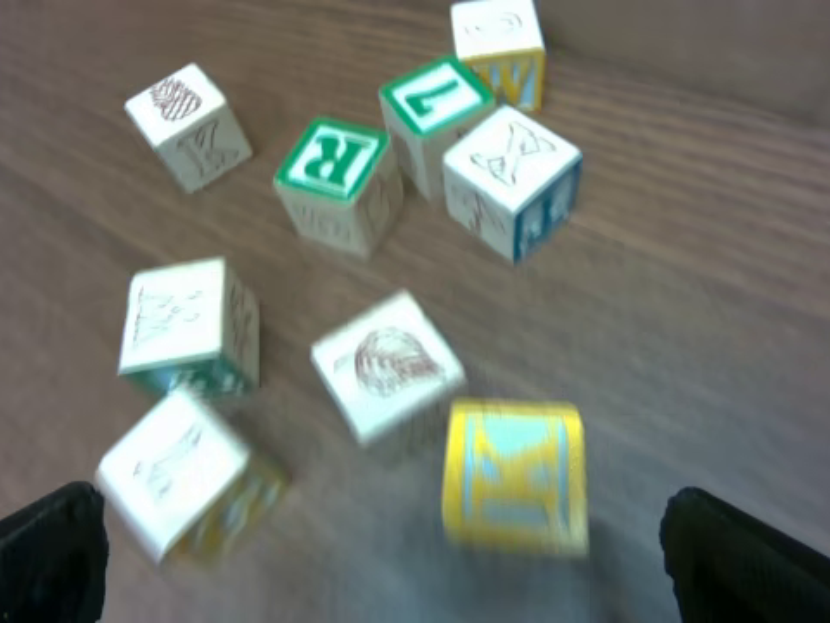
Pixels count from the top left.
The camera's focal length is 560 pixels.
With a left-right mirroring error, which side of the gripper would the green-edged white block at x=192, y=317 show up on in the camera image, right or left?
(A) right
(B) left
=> A
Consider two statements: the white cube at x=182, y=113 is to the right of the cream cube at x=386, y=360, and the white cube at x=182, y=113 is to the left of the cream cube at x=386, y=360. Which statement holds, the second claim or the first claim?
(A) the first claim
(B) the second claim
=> B
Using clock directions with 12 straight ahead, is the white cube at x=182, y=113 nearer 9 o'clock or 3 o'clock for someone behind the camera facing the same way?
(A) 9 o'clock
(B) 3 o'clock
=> A
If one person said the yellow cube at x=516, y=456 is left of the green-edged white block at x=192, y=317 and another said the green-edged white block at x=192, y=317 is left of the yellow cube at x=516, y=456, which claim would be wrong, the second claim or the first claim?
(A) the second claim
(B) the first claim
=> B
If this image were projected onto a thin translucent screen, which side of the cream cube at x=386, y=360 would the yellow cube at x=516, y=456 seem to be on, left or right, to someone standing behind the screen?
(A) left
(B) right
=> A
